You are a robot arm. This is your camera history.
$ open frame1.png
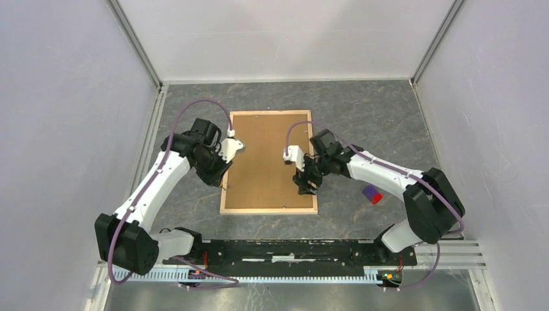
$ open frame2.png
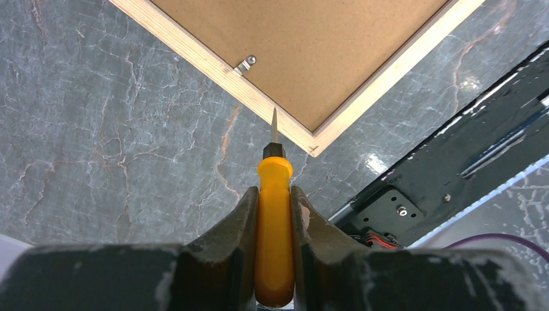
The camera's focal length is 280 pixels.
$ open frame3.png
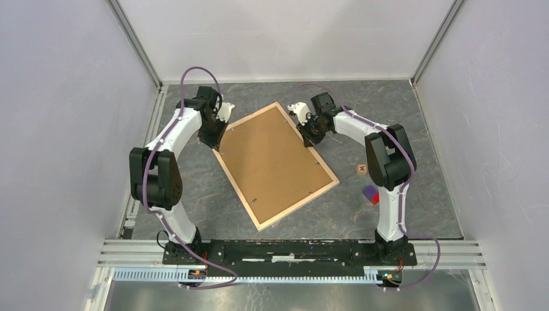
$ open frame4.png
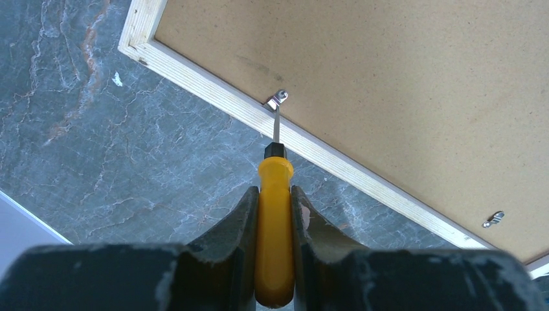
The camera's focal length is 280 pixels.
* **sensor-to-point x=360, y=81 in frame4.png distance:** 189 millimetres
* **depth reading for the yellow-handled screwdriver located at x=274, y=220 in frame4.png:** 111 millimetres
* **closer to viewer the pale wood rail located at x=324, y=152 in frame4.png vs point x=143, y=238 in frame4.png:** the pale wood rail located at x=324, y=152 in frame4.png
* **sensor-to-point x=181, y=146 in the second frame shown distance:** 272 millimetres
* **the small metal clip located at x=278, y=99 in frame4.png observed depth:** 197 millimetres
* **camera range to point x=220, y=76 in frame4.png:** 190 millimetres
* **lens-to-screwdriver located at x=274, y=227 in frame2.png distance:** 110 millimetres
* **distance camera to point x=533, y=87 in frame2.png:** 261 millimetres
